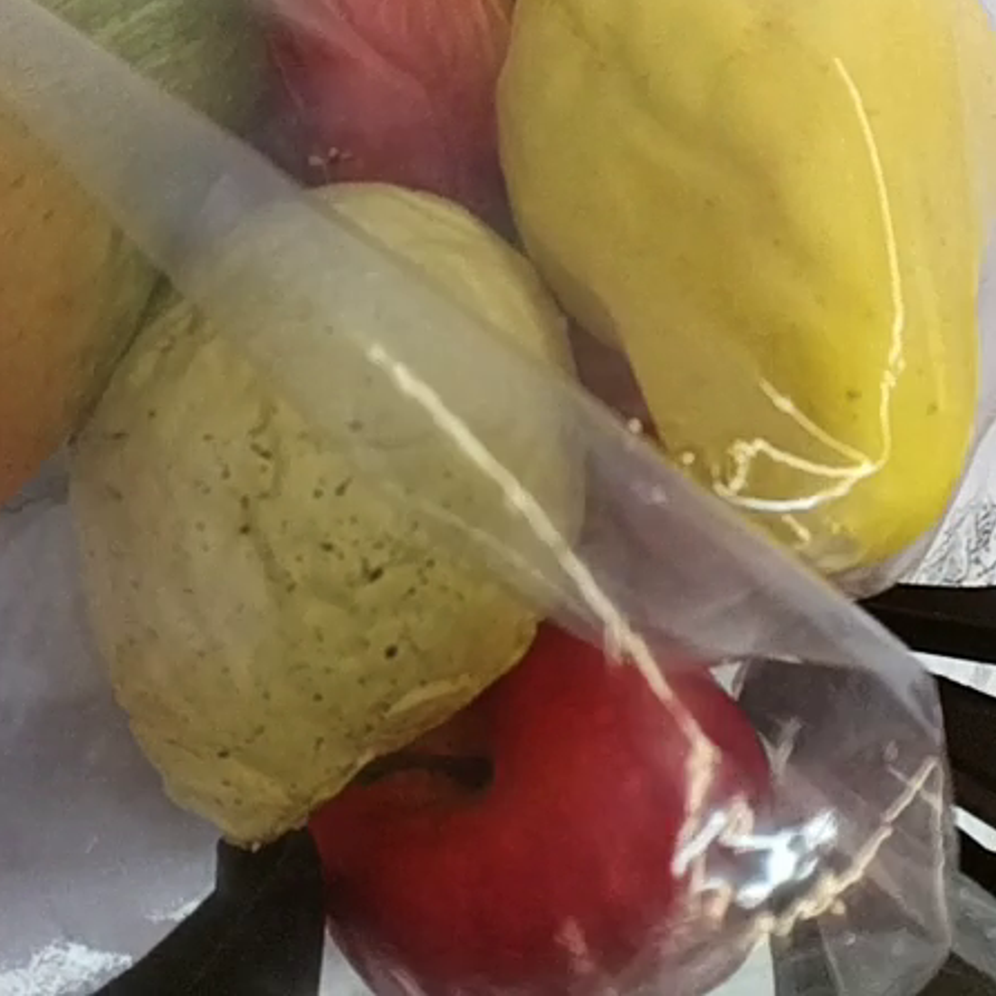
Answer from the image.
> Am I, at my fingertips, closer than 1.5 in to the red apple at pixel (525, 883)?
Yes
